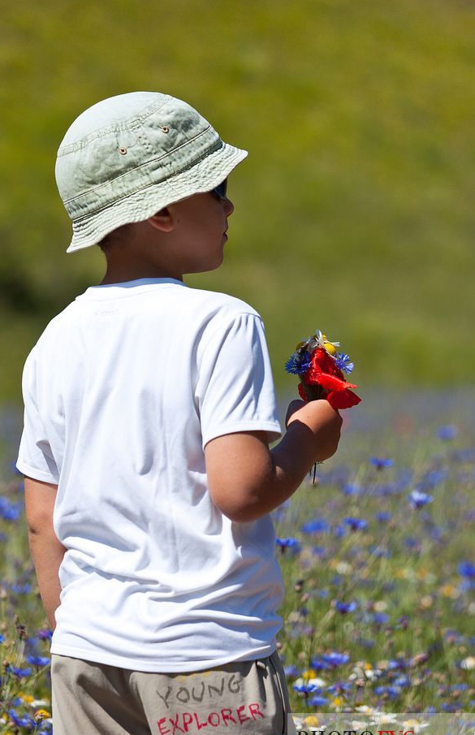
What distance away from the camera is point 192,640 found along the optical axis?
2.90 metres

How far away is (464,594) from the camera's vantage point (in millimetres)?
7774

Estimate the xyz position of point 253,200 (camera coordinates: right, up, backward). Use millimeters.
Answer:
(293, 3013, -36421)

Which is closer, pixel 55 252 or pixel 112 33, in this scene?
pixel 55 252

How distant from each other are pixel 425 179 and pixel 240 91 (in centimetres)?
448

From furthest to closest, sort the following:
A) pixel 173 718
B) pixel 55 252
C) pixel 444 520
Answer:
pixel 55 252 → pixel 444 520 → pixel 173 718

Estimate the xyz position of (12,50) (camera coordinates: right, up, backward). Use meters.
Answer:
(-4.33, 6.10, -38.95)

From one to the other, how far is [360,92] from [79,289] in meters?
15.7

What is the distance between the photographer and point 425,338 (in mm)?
29290

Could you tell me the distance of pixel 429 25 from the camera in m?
47.2

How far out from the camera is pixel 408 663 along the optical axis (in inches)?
225

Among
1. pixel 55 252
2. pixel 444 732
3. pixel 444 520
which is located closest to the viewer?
pixel 444 732

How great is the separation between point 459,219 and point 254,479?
35613 mm

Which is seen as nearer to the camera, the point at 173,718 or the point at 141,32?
the point at 173,718

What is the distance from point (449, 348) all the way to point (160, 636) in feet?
86.8

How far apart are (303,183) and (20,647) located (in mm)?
33006

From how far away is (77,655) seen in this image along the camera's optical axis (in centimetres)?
303

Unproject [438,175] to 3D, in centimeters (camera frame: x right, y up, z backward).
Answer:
(405, 386, -4069)

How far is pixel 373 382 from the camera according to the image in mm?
27212

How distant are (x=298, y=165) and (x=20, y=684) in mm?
34093

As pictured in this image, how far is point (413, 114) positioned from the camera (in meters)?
42.9

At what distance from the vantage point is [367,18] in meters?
46.3

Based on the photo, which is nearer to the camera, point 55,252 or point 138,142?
point 138,142
